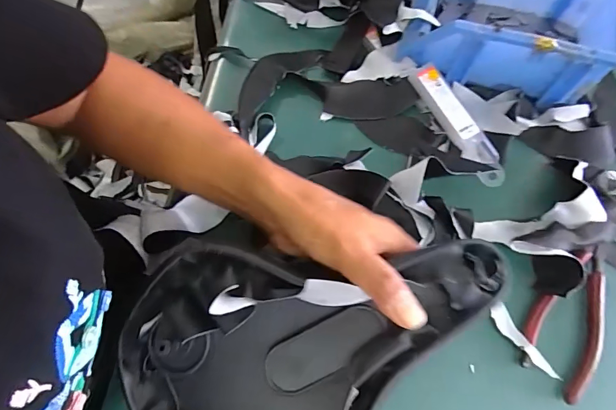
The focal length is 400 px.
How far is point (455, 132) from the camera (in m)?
0.354
